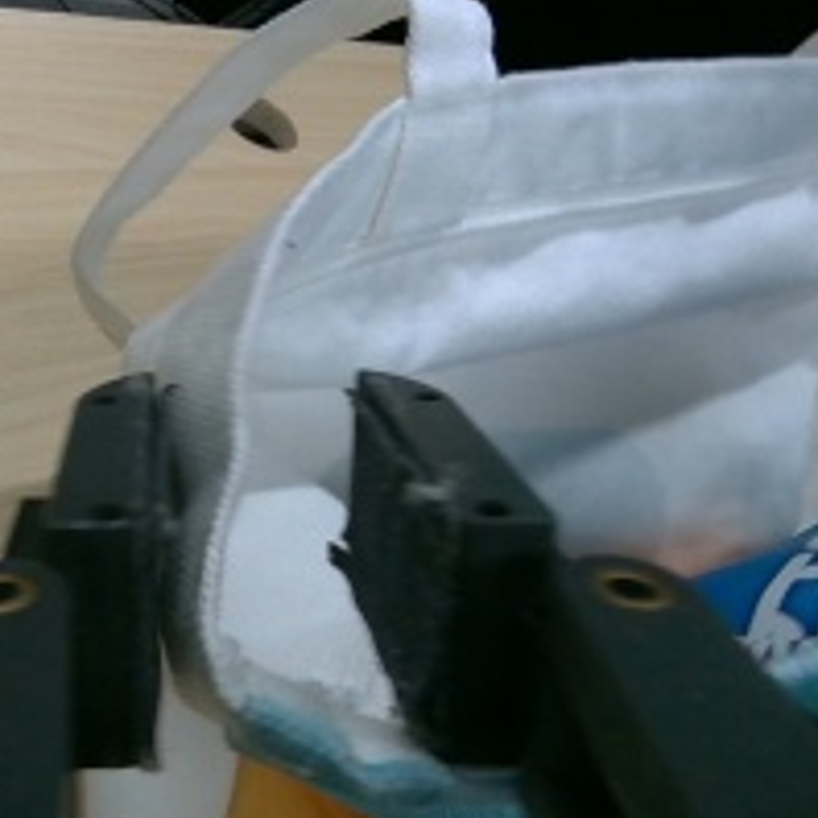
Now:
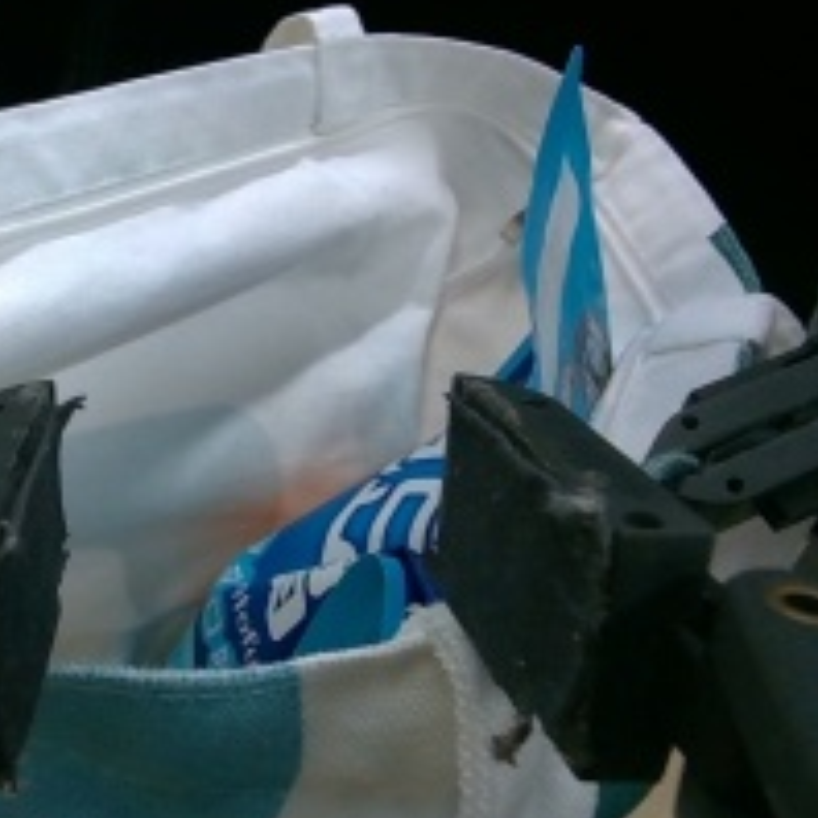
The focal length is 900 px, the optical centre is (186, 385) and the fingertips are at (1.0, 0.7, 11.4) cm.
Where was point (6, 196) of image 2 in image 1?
[566, 173]
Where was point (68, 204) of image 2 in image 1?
[606, 193]
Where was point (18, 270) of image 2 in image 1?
[538, 263]
